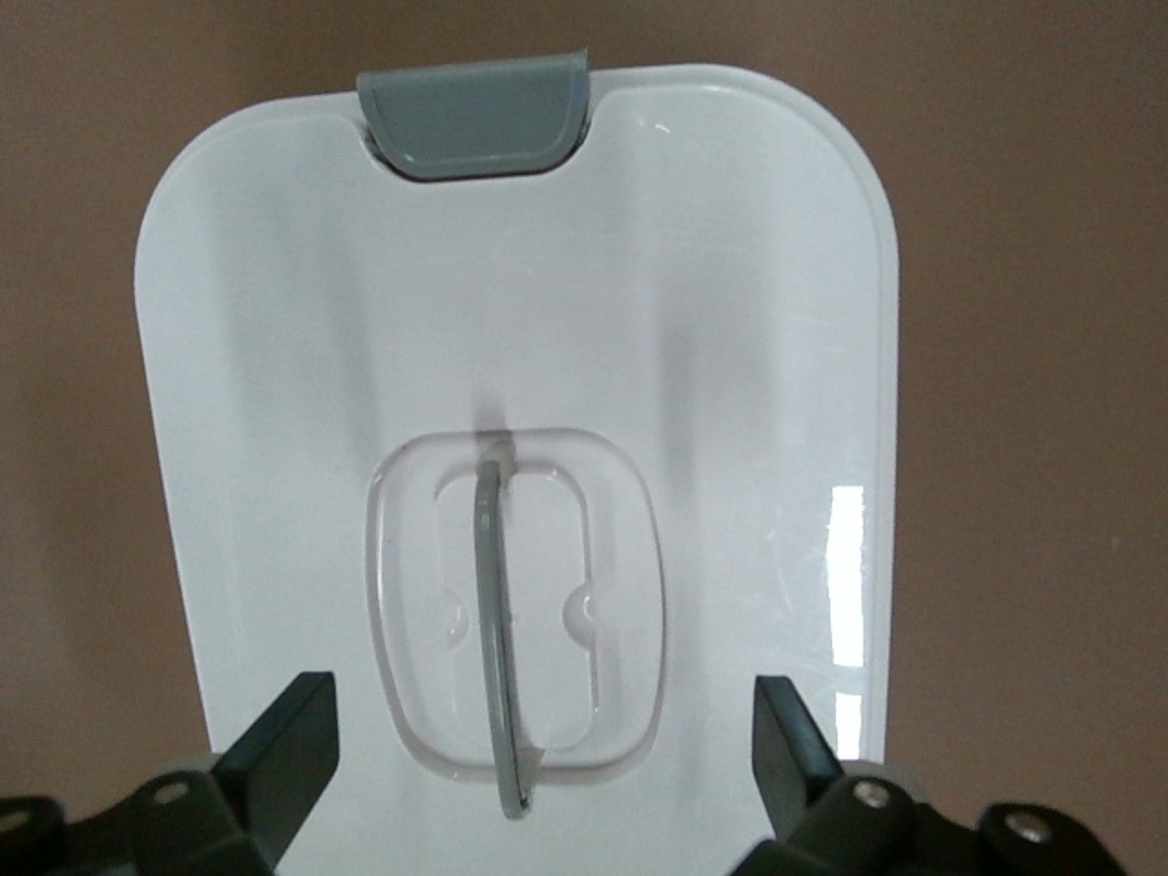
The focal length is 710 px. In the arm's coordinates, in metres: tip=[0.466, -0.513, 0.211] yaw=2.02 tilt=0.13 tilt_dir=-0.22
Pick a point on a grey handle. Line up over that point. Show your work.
Grey handle: pixel (493, 623)
Going straight down, the gripper lands at: (574, 600)
Gap right in the picture ≈ -0.023 m
Gap up in the picture ≈ -0.001 m
Picture right, in the arm's axes = (cos(yaw), sin(yaw)) = (cos(2.02), sin(2.02)) = (-0.434, 0.901)
Picture up, in the arm's axes = (-sin(yaw), cos(yaw)) = (-0.901, -0.434)
Move = gap right × picture right + gap up × picture up = -0.023 × (-0.434, 0.901) + (-0.001) × (-0.901, -0.434) = (0.011, -0.020) m
New position = tip + move = (0.466, -0.513) + (0.011, -0.020) = (0.477, -0.533) m
Length of the move = √(0.011² + (-0.020)²) = 0.023 m
Already lined up (within 0.02 m)? 0.023 ≥ 0.02, so no
